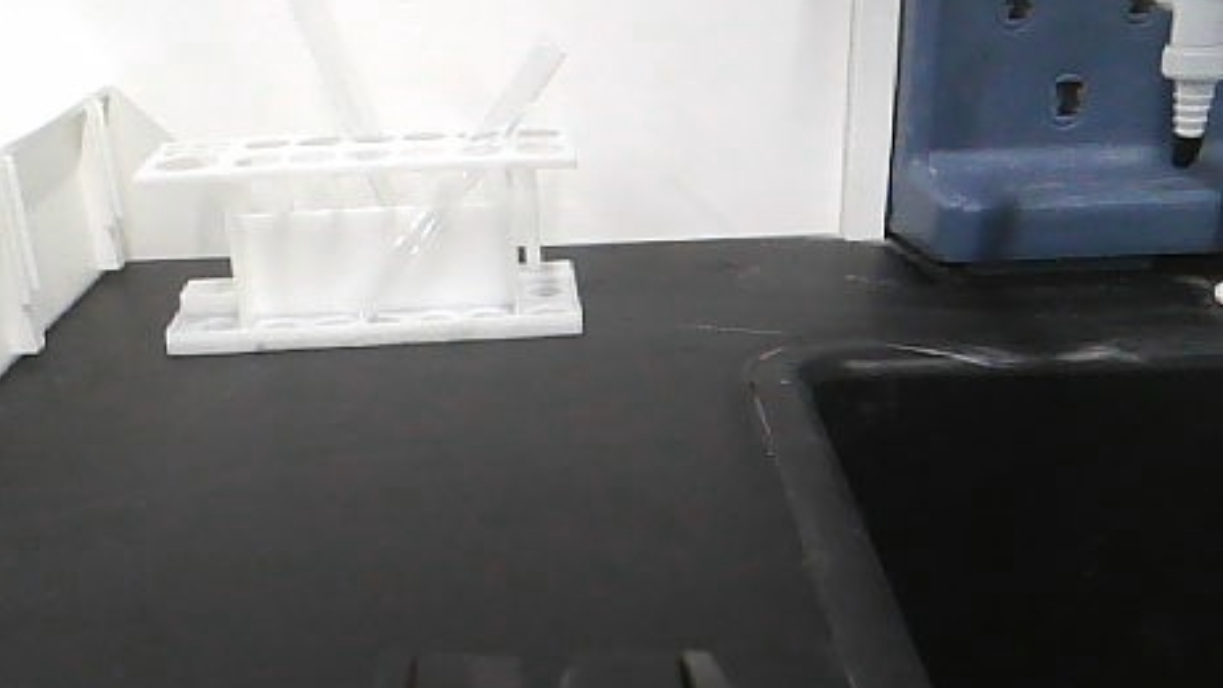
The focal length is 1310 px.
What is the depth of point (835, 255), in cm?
79.1
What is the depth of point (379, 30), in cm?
78.3
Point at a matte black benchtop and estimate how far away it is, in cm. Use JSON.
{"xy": [27, 623], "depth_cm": 46.1}
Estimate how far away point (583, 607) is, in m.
0.454
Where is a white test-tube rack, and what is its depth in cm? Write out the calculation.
Location: (321, 207)
Endpoints: (354, 140), (362, 346)
Span in the image = √((362 - 354)² + (346 - 140)²) = 206 px
Physical span ≈ 10.7 cm
Distance = focal length × physical span / span in the image = 1310 × 10.7 / 206 = 68.0 cm
